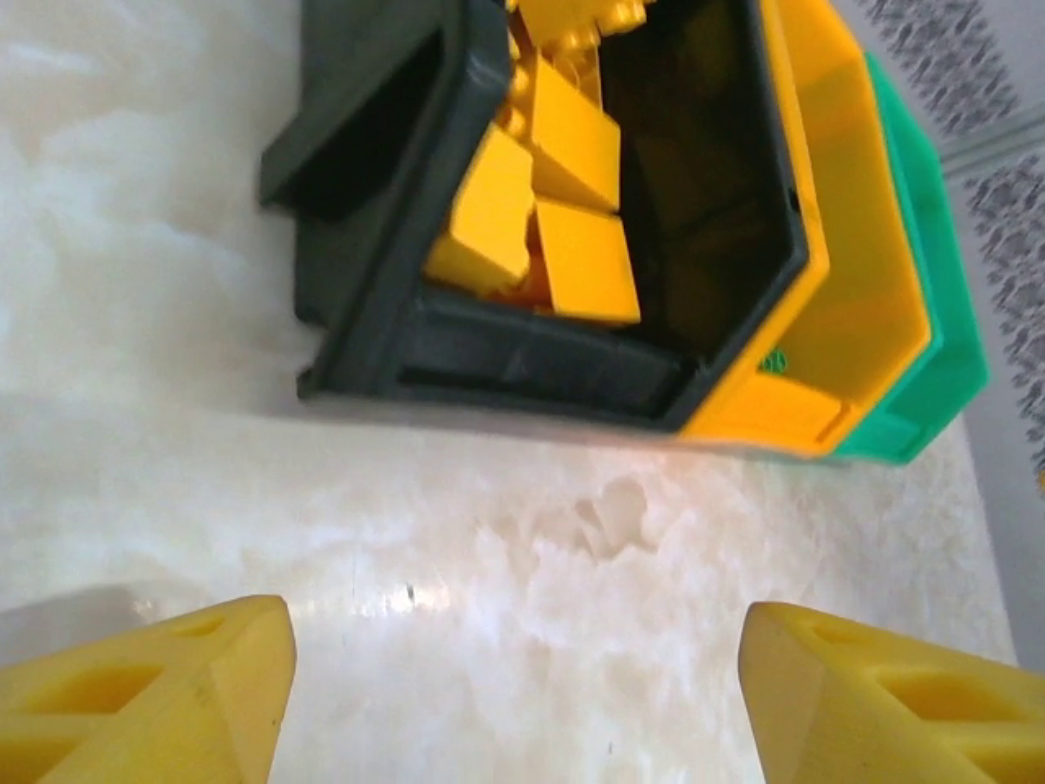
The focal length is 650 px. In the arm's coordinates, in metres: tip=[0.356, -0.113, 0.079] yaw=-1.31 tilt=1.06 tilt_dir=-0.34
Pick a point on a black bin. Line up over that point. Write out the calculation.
Black bin: at (490, 351)
Where the gripper would land: (303, 628)
Gap right in the picture: about 0.010 m
Gap up in the picture: about 0.053 m
Picture right, in the arm's axes = (cos(yaw), sin(yaw)) = (cos(-1.31), sin(-1.31)) = (0.258, -0.966)
Picture up, in the arm's axes = (-sin(yaw), cos(yaw)) = (0.966, 0.258)
Move = gap right * picture right + gap up * picture up = 0.010 * (0.258, -0.966) + 0.053 * (0.966, 0.258) = (0.054, 0.004) m
New position = tip + move = (0.356, -0.113) + (0.054, 0.004) = (0.410, -0.109) m
Length of the move = sqrt(0.054^2 + 0.004^2) = 0.054 m
Lined up before the move (within 0.02 m)? 0.054 >= 0.02, so no
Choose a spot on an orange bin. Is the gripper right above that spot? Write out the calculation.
Orange bin: at (849, 311)
Where the gripper would land: (303, 628)
Gap right in the picture: about 0.198 m
Gap up in the picture: about 0.127 m
Picture right, in the arm's axes = (cos(yaw), sin(yaw)) = (cos(-1.31), sin(-1.31)) = (0.258, -0.966)
Picture up, in the arm's axes = (-sin(yaw), cos(yaw)) = (0.966, 0.258)
Move = gap right * picture right + gap up * picture up = 0.198 * (0.258, -0.966) + 0.127 * (0.966, 0.258) = (0.174, -0.159) m
New position = tip + move = (0.356, -0.113) + (0.174, -0.159) = (0.530, -0.272) m
Length of the move = sqrt(0.174^2 + (-0.159)^2) = 0.236 m
Lined up (within 0.02 m)? 0.236 >= 0.02, so no
